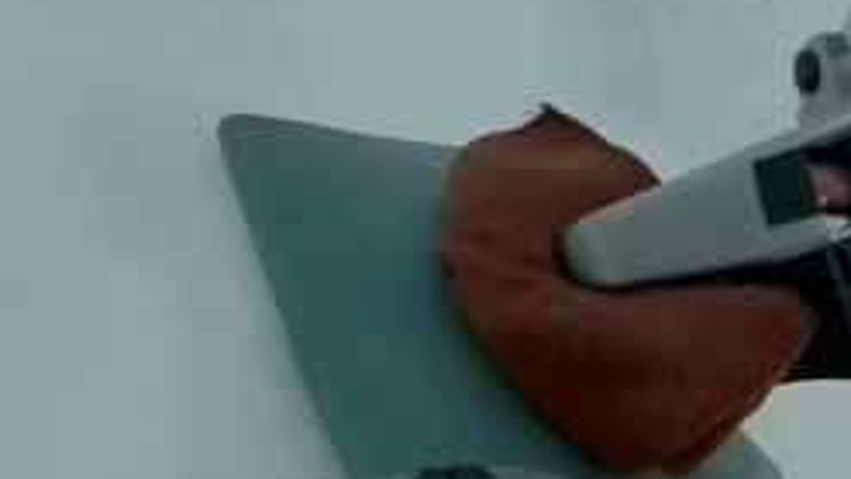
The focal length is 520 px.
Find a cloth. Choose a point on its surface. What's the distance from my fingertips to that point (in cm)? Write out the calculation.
Where the fingertips would meet: pixel (506, 458), depth ≈ 11.0 cm
Cloth: pixel (649, 373), depth ≈ 13.8 cm
Forward = object depth − fingertip depth = 13.8 − 11.0 = 2.8 cm
Right of the fingertips ≈ 4.2 cm
Down from the fingertips ≈ -1.0 cm
Straight-line distance = √(forward² + right² + down²) = √(2.8² + 4.2² + (-1.0)²) = 5.1 cm
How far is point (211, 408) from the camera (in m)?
0.120
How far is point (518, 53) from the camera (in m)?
0.618
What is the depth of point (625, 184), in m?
0.168
